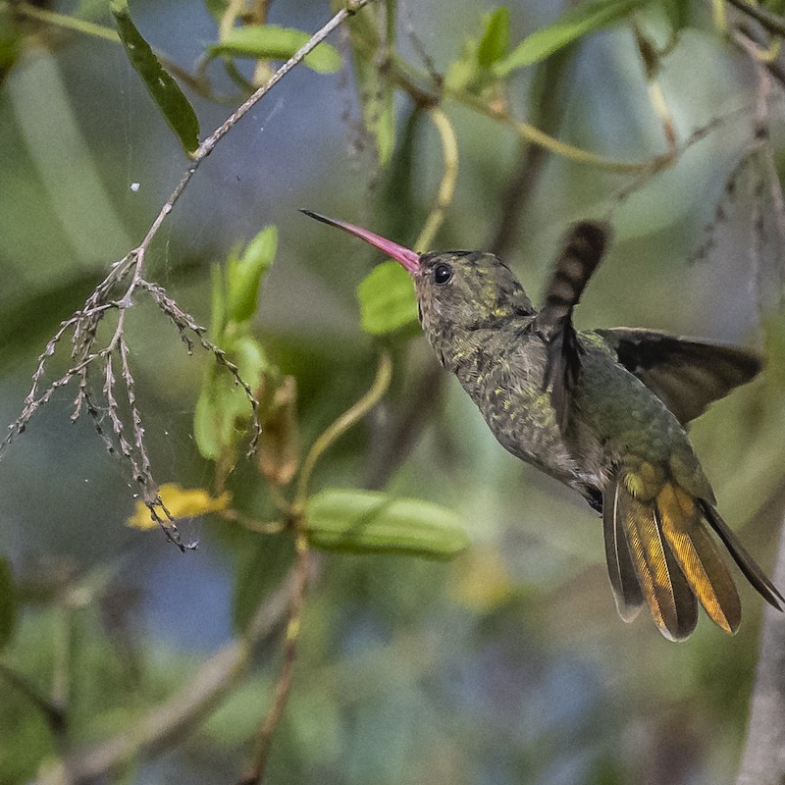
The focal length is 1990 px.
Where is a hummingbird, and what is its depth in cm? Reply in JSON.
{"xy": [595, 418], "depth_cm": 32.4}
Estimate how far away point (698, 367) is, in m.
0.327
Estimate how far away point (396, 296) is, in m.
0.323
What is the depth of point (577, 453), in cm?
31.6
